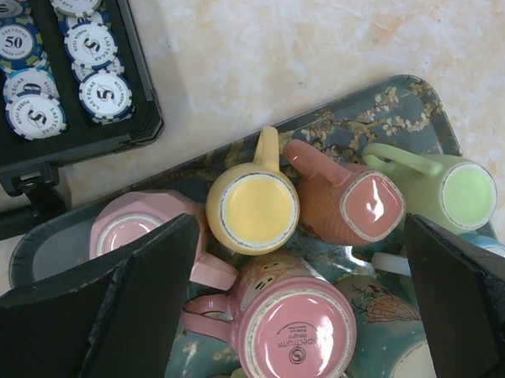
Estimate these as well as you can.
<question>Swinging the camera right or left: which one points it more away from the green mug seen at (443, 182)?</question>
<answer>left</answer>
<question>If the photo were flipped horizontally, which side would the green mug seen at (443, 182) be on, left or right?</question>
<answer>left</answer>
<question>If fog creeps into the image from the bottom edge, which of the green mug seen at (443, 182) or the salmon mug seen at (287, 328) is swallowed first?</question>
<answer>the salmon mug</answer>
